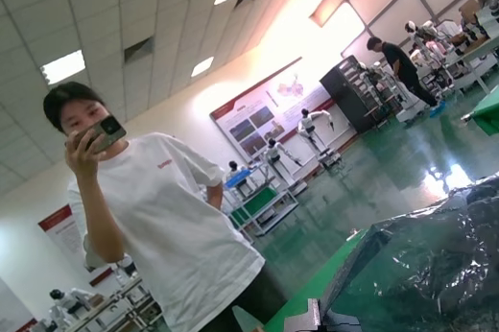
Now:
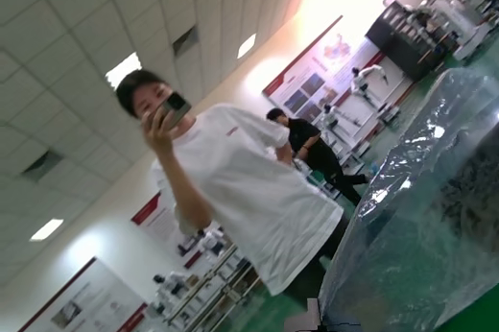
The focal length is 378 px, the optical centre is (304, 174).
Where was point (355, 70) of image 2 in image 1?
[305, 111]
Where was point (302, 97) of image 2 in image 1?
[249, 127]
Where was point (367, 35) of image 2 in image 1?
[321, 81]
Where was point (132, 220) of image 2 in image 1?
[40, 224]
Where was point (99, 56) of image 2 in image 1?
[38, 45]
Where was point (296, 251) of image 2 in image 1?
[208, 299]
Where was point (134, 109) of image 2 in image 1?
[61, 123]
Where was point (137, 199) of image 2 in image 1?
[51, 201]
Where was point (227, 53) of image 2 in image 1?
[181, 69]
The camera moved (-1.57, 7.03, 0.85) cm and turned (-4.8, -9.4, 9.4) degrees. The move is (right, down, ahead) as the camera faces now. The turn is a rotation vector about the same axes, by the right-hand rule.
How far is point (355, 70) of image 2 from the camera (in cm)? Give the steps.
Same point in image 1: (305, 111)
Lens distortion: small
Corrected for the turn = (305, 111) rotated by (4.8, 9.4, -9.4) degrees = (355, 73)
Parallax in y = 73 - 70 = 3 px, too small to triangulate
Depth ≈ 863.1 cm
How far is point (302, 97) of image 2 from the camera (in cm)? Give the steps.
Same point in image 1: (249, 127)
Lens distortion: small
Corrected for the turn = (249, 127) rotated by (4.8, 9.4, -9.4) degrees = (301, 100)
Parallax in y = 100 - 97 = 3 px, too small to triangulate
Depth ≈ 887.7 cm
